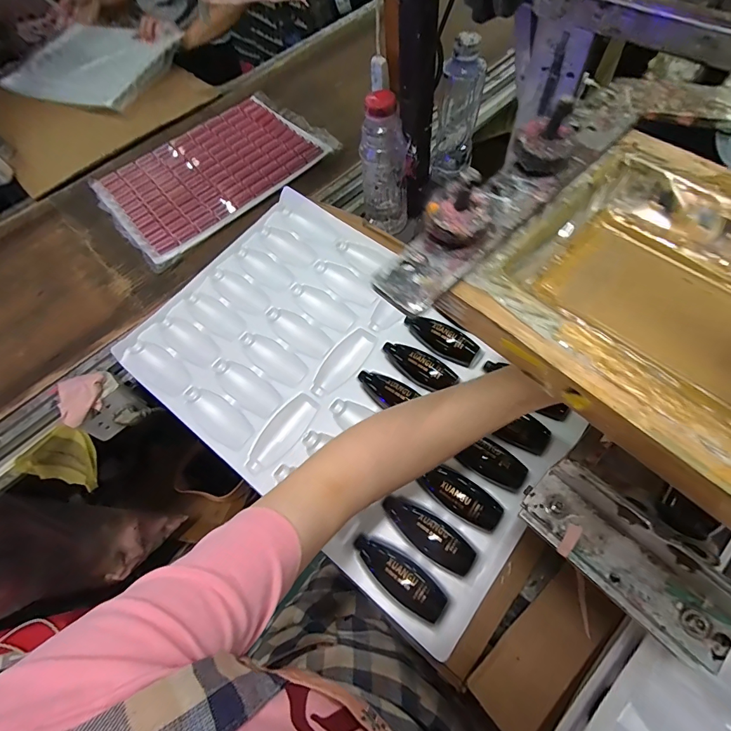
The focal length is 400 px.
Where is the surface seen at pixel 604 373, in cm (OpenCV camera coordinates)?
(10.2, 0.3, 17.1)

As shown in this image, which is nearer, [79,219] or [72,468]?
[72,468]

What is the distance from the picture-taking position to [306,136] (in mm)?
837

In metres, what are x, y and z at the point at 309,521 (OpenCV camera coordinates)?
(-0.043, 0.119, 0.304)

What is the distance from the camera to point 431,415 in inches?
11.95

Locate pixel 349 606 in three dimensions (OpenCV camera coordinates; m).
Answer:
(-0.021, 0.322, 0.536)

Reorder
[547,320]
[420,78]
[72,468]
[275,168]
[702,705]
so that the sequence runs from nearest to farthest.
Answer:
[547,320]
[702,705]
[420,78]
[72,468]
[275,168]

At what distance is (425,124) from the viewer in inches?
21.37

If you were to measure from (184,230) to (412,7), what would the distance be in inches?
20.34

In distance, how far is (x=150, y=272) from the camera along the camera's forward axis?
712 mm

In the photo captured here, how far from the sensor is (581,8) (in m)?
0.28

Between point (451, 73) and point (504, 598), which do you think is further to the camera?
point (451, 73)

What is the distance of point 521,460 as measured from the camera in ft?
1.41

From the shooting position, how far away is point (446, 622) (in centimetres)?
37.7

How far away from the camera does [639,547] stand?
27.8cm

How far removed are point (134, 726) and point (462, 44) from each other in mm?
647

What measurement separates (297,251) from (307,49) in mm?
757

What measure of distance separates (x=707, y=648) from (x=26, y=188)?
1.33 meters

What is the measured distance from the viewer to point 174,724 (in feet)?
0.56

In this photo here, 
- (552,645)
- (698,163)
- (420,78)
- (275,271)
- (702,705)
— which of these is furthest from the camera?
(275,271)

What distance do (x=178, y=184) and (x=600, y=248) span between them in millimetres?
824

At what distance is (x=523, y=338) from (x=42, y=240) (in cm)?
96.9

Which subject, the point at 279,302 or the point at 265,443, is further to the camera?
the point at 279,302
